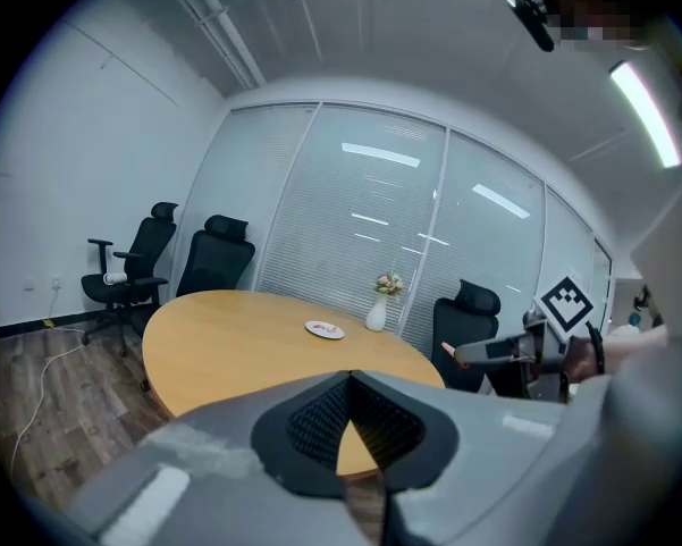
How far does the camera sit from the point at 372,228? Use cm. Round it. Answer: 106 cm.
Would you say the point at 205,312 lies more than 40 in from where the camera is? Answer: No.
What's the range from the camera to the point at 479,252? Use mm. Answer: 957 mm.
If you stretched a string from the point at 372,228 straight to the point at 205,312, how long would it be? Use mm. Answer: 962 mm.
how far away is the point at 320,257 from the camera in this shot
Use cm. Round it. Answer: 110 cm.
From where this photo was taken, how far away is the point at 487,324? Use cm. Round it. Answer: 81 cm.
